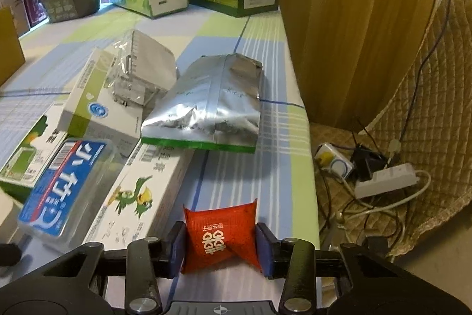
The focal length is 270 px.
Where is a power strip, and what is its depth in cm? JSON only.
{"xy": [387, 180], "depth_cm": 49.9}
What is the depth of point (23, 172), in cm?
17.2
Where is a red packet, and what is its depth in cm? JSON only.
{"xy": [219, 237], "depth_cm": 13.7}
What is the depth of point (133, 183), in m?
0.173
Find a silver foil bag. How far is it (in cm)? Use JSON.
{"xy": [210, 108], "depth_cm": 18.6}
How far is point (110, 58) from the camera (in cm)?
25.4
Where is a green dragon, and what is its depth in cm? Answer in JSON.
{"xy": [139, 200], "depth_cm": 16.4}
